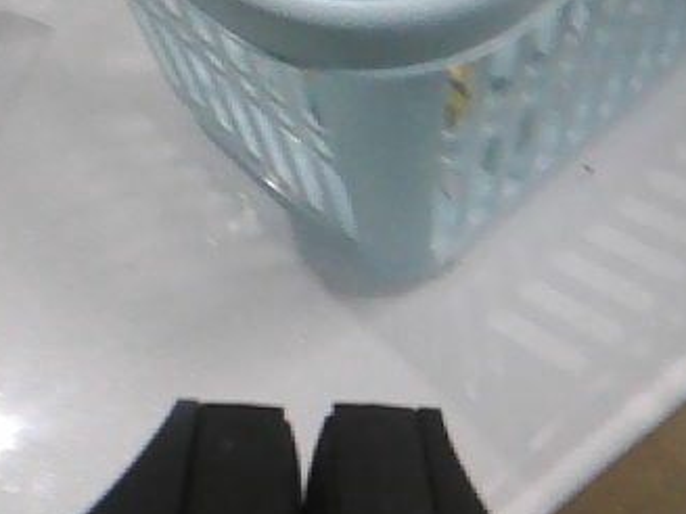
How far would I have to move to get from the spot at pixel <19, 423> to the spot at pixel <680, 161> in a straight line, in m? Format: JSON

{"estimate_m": 0.295}

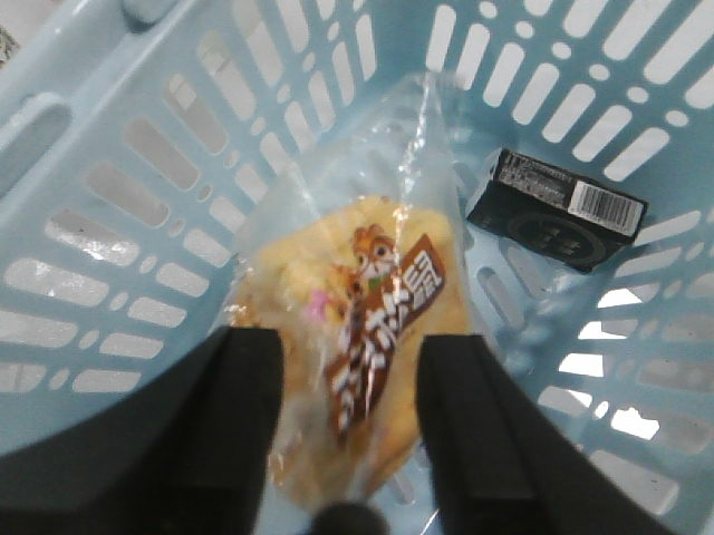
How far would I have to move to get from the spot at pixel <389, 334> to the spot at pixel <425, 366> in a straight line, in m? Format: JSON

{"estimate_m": 0.043}

